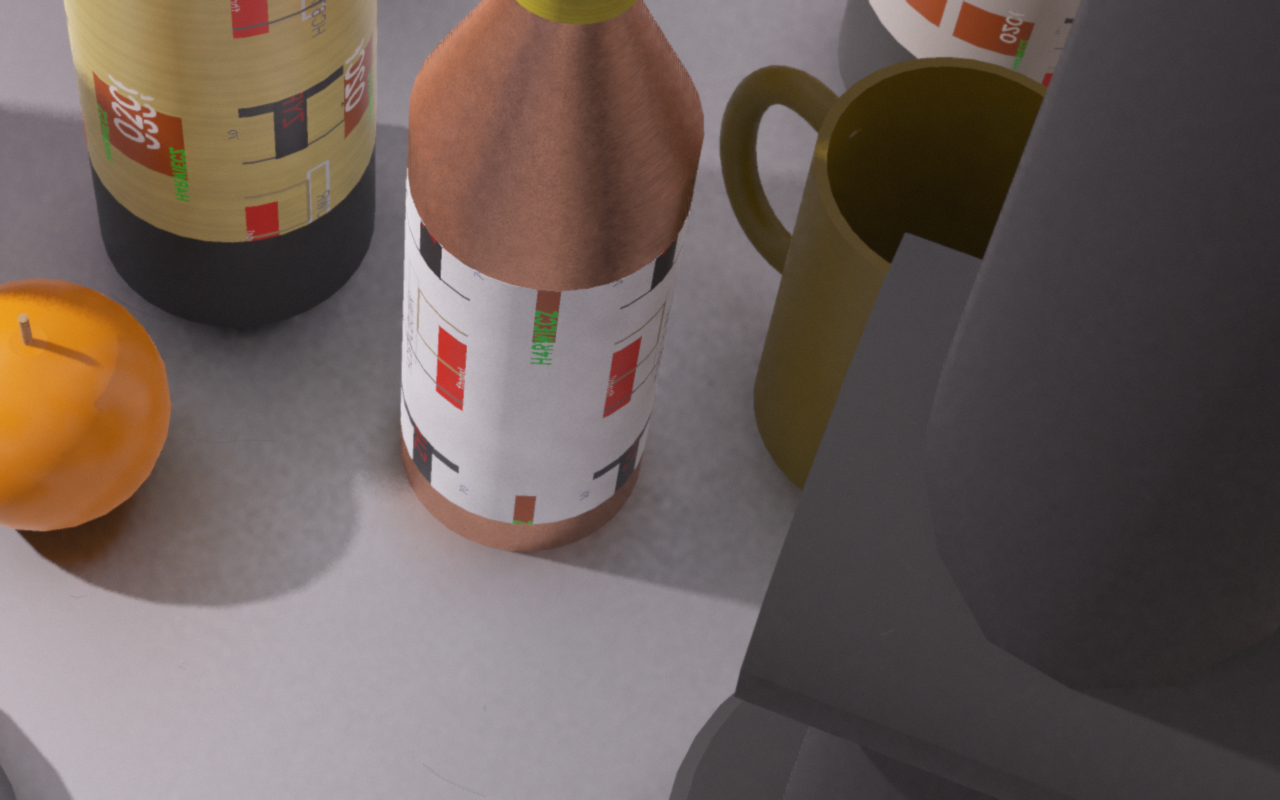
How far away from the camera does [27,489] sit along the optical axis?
1.906 feet

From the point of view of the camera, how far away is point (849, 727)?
422mm

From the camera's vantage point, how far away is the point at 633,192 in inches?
20.09

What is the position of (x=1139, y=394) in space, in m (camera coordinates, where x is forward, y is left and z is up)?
(0.303, -0.063, 0.001)

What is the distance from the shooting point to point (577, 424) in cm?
57.8

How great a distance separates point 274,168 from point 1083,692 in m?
0.285

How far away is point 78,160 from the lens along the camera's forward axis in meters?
0.681

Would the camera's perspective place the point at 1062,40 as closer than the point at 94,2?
No

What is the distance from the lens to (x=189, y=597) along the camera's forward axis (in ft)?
2.012

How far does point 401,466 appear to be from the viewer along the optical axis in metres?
0.639

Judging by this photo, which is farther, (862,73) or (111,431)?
(862,73)

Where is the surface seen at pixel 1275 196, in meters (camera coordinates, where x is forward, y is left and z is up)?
(0.255, -0.067, 0.021)

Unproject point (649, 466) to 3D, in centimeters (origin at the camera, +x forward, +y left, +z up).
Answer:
(64.6, -0.3, -1.8)

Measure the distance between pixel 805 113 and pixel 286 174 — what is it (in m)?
0.130

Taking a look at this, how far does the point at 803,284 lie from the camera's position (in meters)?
0.592

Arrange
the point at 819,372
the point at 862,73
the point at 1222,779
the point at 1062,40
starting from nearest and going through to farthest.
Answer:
the point at 1222,779
the point at 819,372
the point at 1062,40
the point at 862,73

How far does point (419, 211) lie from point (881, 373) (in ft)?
0.547

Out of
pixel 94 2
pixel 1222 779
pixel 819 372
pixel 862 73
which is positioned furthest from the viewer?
pixel 862 73

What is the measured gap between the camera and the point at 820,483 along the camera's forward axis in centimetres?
39.3

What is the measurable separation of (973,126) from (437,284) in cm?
15.1

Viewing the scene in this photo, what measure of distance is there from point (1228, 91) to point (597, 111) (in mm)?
258

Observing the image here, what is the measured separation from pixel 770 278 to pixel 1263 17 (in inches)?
17.59
